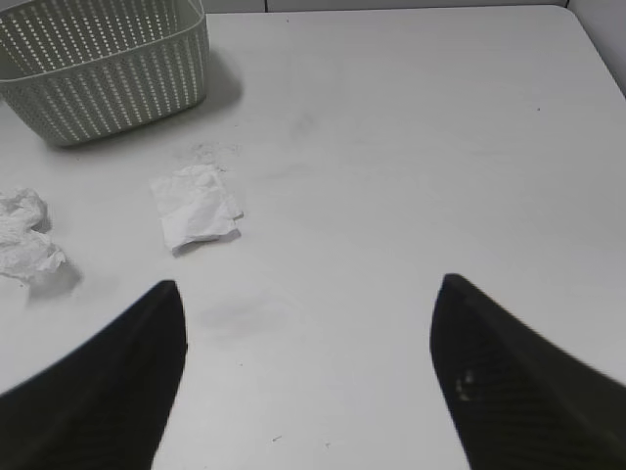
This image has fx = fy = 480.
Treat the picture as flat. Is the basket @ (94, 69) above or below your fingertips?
above

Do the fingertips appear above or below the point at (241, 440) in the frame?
above

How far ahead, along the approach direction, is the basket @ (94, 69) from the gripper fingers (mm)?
roughly 346 millimetres

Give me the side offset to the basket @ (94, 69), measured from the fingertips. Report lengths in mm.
183 millimetres left

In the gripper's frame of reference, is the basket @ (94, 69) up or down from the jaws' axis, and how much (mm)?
16 millimetres up

